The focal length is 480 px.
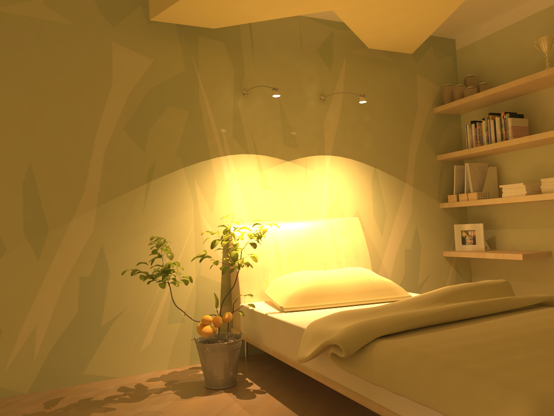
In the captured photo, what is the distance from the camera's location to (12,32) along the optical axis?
275cm

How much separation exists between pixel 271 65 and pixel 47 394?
2.51 m

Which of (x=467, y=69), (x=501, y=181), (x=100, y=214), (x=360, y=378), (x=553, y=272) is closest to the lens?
(x=360, y=378)

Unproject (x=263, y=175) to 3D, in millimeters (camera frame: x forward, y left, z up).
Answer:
(3350, 96, 225)

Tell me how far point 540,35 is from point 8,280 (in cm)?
385

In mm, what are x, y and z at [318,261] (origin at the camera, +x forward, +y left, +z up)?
(3293, -284, -369)

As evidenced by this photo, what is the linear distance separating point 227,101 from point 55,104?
1.07 m

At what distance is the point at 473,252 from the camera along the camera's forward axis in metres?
3.73

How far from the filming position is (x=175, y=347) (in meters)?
3.03

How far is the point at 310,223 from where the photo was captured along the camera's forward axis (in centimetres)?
340

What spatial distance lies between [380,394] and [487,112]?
295 cm

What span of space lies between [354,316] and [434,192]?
218cm

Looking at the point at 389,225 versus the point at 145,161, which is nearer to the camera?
the point at 145,161

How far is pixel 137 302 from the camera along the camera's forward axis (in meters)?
2.95

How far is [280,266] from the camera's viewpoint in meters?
3.17

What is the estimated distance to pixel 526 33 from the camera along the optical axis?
11.7 ft

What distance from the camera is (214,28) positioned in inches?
122

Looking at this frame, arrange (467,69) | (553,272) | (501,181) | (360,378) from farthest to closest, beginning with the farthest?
(467,69), (501,181), (553,272), (360,378)

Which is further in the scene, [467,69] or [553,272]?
[467,69]

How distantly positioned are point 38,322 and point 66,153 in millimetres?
986

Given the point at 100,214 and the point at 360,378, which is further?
the point at 100,214

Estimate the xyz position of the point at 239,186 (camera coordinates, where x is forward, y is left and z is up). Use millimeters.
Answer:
(3274, 253, 146)

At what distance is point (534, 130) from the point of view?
3.52 metres
